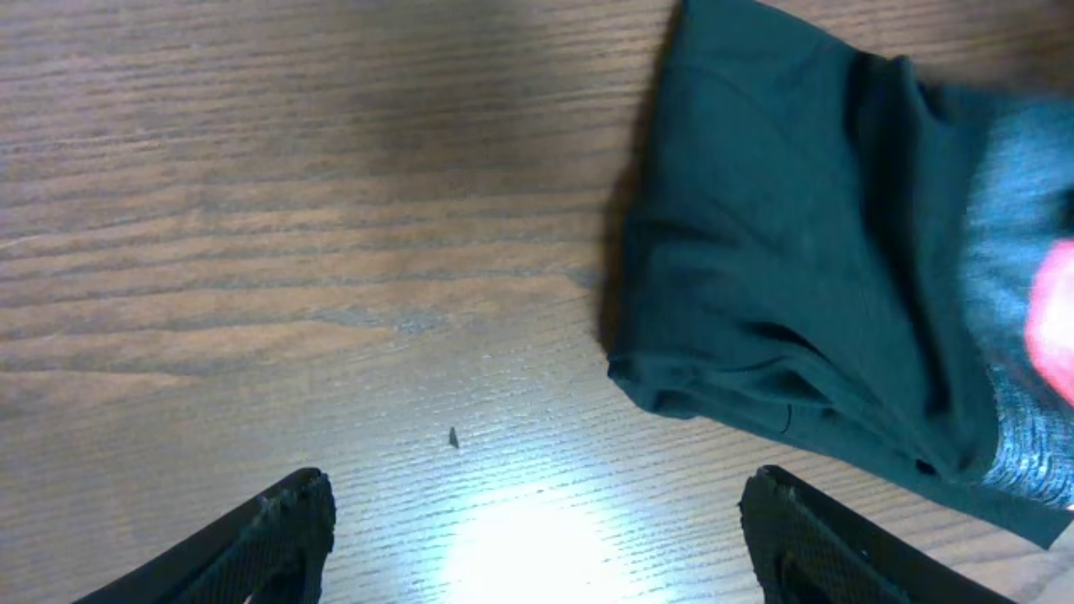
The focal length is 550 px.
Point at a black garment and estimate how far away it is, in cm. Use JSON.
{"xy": [792, 336], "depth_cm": 24.4}
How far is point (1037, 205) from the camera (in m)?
0.25
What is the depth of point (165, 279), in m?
0.23
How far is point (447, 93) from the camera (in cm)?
24.4
